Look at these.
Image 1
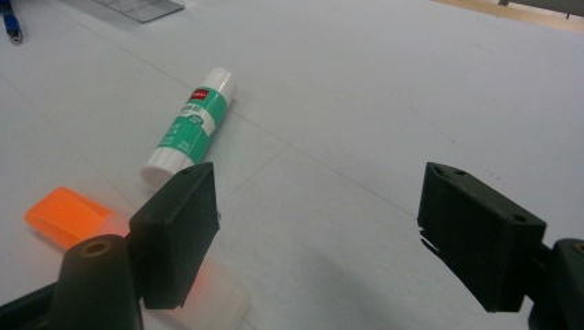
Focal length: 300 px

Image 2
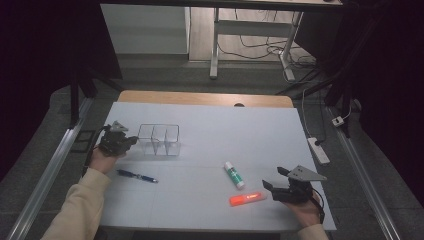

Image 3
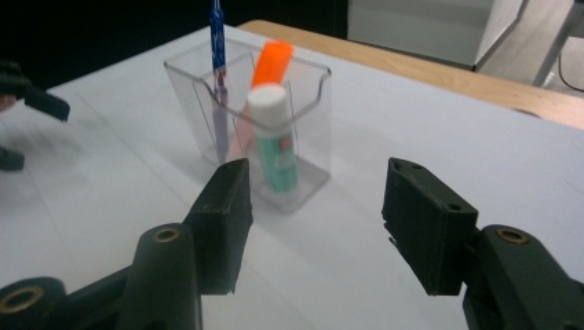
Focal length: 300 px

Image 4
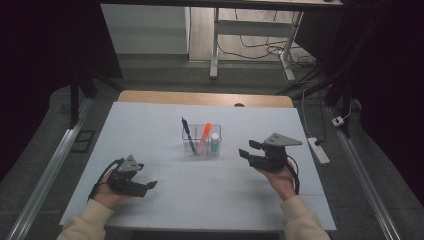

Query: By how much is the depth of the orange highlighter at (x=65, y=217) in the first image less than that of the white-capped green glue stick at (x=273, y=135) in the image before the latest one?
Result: 3.8 centimeters
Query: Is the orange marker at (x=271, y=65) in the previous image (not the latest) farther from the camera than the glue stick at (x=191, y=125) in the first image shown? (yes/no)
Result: Yes
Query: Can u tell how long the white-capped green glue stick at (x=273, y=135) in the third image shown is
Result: Around 8.1 centimeters
